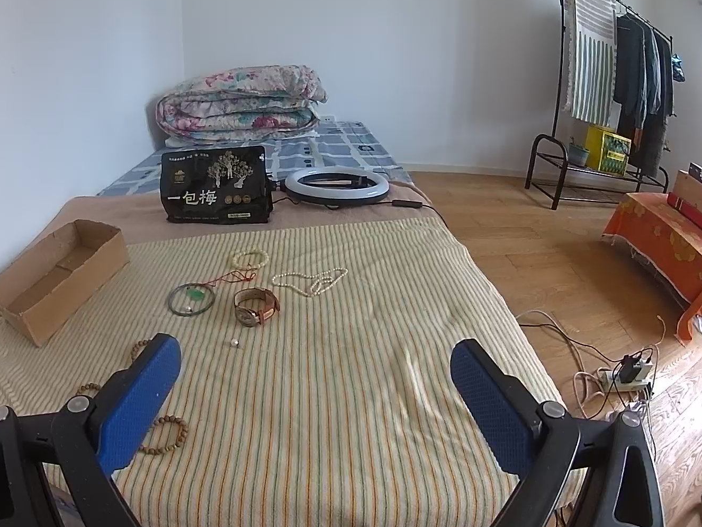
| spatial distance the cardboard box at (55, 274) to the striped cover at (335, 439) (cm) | 57 |
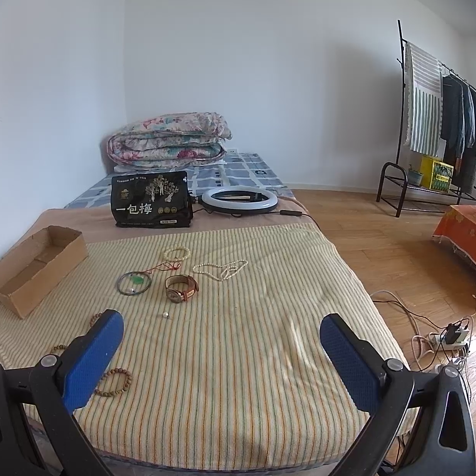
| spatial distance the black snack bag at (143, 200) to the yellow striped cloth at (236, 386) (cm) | 54 |
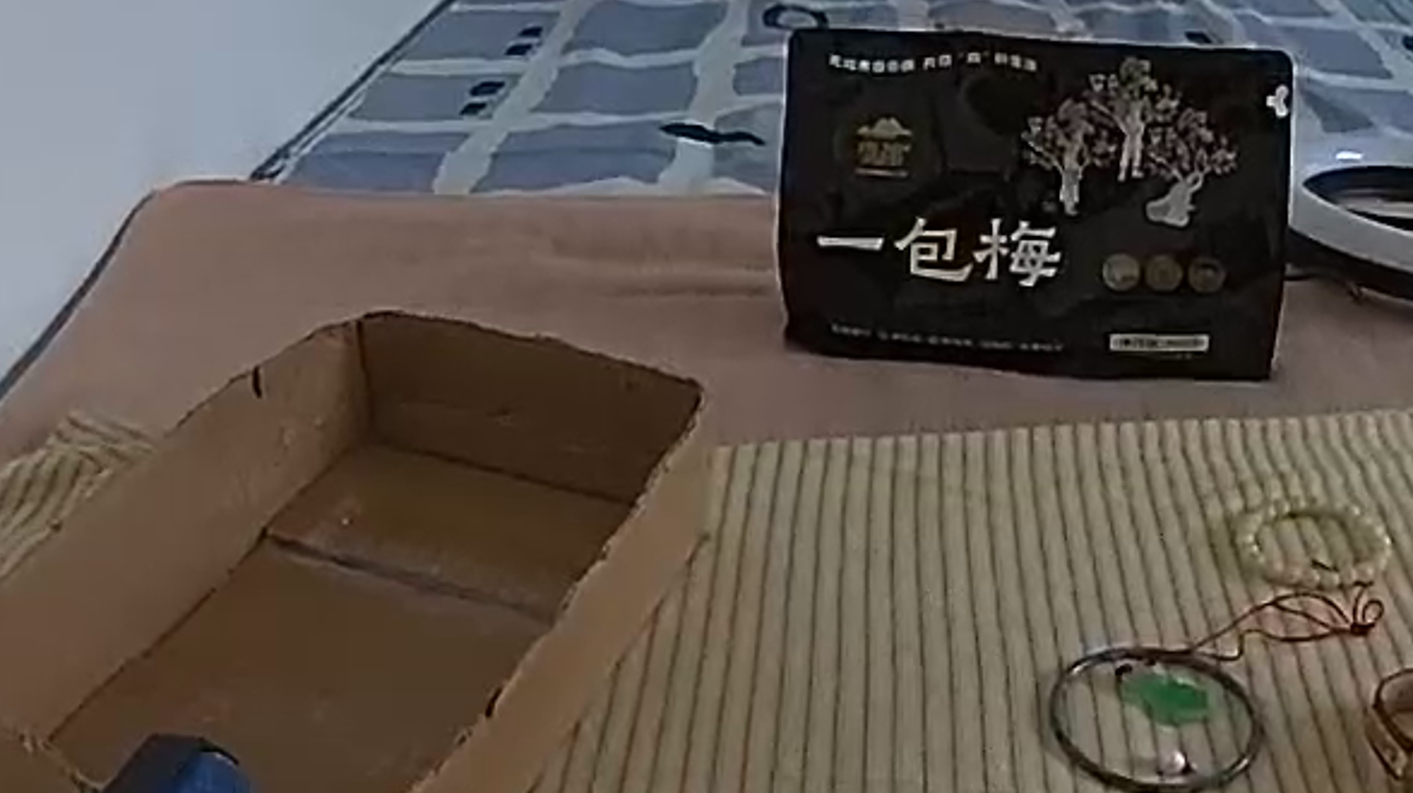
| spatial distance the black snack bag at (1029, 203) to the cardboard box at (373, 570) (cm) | 34 |
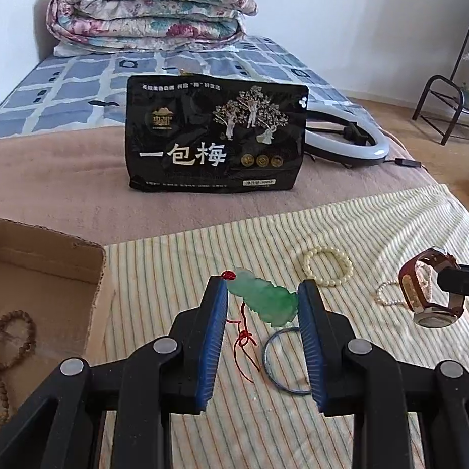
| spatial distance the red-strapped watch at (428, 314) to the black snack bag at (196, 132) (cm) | 33 |
